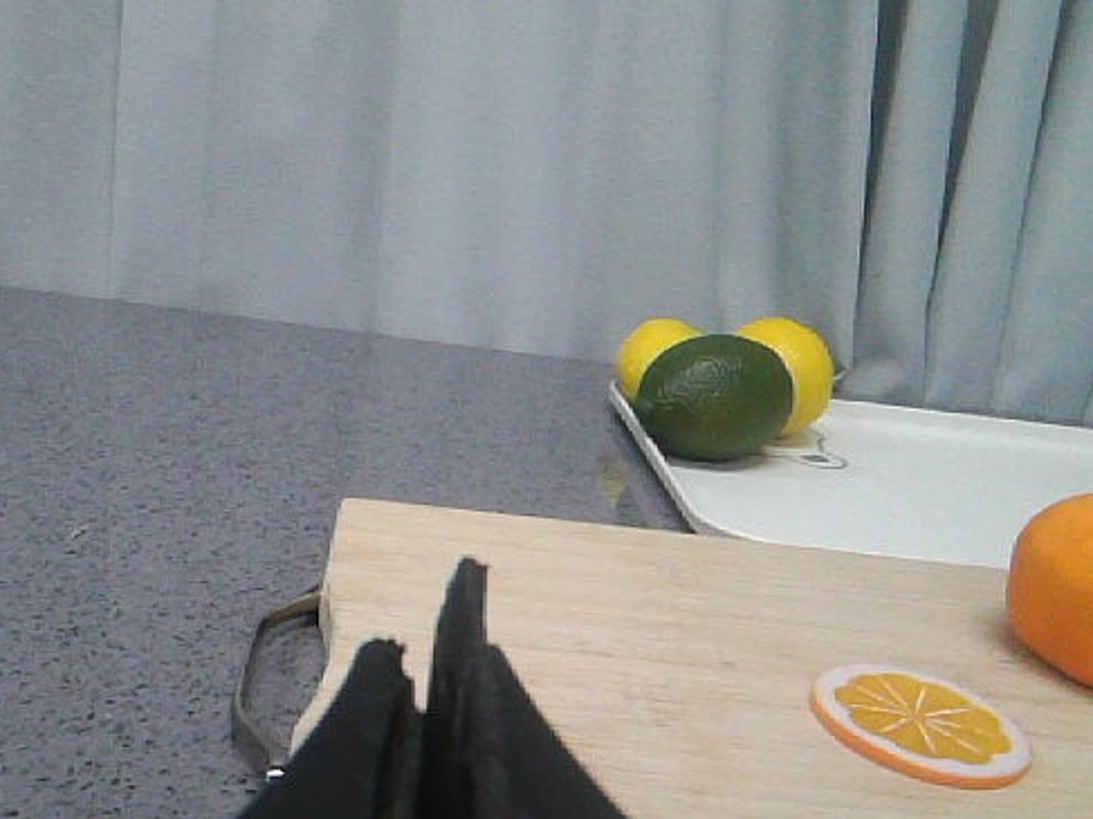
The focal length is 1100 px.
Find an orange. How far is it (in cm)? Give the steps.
Pixel: (1091, 591)
Opposite edges: (1081, 494), (1081, 683)
Size in pixels = 683 - 494 = 189 px
Physical size ~ 6.1 cm
Depth = focal length * physical size / size in pixels = 1100 * 6.1 / 189 = 35.5 cm
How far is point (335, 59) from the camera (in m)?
0.708
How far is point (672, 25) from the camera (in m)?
0.708
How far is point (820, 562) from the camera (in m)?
0.421
